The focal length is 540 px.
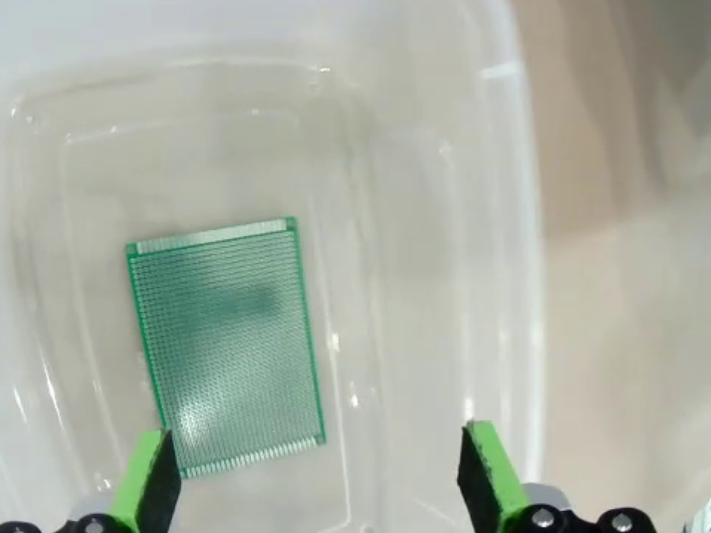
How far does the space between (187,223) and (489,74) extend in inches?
5.66

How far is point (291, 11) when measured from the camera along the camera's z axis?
0.200 meters

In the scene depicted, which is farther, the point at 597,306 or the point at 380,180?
the point at 597,306

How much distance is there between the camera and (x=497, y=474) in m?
0.119

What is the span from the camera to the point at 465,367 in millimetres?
230

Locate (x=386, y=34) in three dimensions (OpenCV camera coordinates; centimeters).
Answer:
(1.3, -9.2, 20.1)

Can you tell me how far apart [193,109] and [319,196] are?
2.89 inches

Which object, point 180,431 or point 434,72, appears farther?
point 180,431

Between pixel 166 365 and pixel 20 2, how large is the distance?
6.68 inches

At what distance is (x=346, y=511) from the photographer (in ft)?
0.950

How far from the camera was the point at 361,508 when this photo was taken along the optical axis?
29.3 centimetres

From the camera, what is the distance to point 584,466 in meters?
0.373

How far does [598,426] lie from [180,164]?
13.63 inches

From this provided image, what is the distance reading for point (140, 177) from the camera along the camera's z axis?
0.729 feet

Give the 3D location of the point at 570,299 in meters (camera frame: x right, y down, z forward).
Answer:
(0.143, 0.021, 0.337)

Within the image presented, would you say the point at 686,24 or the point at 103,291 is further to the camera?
the point at 686,24

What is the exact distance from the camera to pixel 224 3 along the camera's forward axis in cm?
18.6

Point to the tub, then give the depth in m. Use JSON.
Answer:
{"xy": [422, 251], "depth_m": 0.250}
